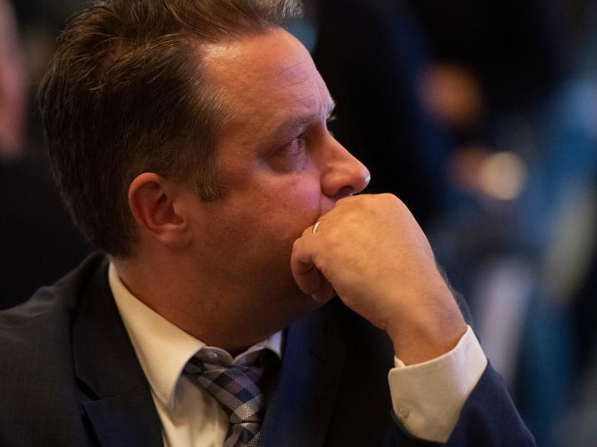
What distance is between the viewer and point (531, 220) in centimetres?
798

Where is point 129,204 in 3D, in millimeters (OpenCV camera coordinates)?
(-261, -29, 3600)

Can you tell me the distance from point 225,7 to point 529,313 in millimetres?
4137

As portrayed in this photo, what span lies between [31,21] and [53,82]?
5612 mm

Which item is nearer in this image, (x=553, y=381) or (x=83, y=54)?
(x=83, y=54)

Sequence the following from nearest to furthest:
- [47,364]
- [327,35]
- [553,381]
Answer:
[47,364]
[327,35]
[553,381]

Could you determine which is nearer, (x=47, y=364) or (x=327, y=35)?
(x=47, y=364)

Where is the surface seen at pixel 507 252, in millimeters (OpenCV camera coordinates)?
(663, 92, 7436)

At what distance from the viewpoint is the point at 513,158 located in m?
8.11

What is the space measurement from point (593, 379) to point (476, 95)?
2.22m

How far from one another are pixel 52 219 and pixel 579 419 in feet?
15.3

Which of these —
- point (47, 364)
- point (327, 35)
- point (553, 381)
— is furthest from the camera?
point (553, 381)

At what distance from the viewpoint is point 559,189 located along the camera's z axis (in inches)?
327

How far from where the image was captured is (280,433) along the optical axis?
3.40 meters

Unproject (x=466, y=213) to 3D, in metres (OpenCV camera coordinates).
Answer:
(0.53, -0.03, 7.34)

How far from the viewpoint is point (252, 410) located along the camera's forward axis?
3.49 metres

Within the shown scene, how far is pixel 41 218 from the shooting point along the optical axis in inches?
188

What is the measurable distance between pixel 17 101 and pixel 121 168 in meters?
2.19

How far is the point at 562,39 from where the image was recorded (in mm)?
7961

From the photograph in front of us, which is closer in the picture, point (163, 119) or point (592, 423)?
point (163, 119)

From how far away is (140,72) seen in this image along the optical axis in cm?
343

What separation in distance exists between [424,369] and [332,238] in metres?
0.28

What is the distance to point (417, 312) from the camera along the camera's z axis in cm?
324
